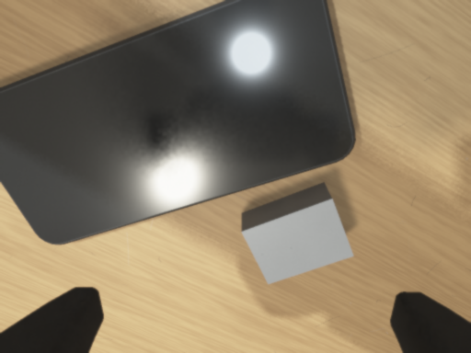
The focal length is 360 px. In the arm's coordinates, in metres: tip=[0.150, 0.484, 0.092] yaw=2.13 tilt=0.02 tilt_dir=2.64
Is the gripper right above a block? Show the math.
Block: pixel (295, 233)
Going straight down, the gripper lands at: (244, 199)
Gap right in the image ≈ 0.023 m
Gap up in the image ≈ -0.008 m
Image right, in the arm's axes = (cos(yaw), sin(yaw)) = (cos(2.13), sin(2.13)) = (-0.531, 0.848)
Image up, in the arm's axes = (-sin(yaw), cos(yaw)) = (-0.848, -0.531)
Move = gap right × image right + gap up × image up = 0.023 × (-0.531, 0.848) + (-0.008) × (-0.848, -0.531) = (-0.005, 0.024) m
New position = tip + move = (0.150, 0.484) + (-0.005, 0.024) = (0.145, 0.508) m
Length of the move = √((-0.005)² + 0.024²) = 0.025 m
Lined up (within 0.02 m)? 0.025 ≥ 0.02, so no
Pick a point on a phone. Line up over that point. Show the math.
Phone: pixel (175, 118)
Going straight down, the gripper lands at: (244, 199)
Gap right in the image ≈ -0.029 m
Gap up in the image ≈ 0.043 m
Image right, in the arm's axes = (cos(yaw), sin(yaw)) = (cos(2.13), sin(2.13)) = (-0.531, 0.848)
Image up, in the arm's axes = (-sin(yaw), cos(yaw)) = (-0.848, -0.531)
Move = gap right × image right + gap up × image up = -0.029 × (-0.531, 0.848) + 0.043 × (-0.848, -0.531) = (-0.021, -0.047) m
New position = tip + move = (0.150, 0.484) + (-0.021, -0.047) = (0.129, 0.437) m
Length of the move = √((-0.021)² + (-0.047)²) = 0.051 m
Lined up before the move (within 0.02 m)? 0.051 ≥ 0.02, so no
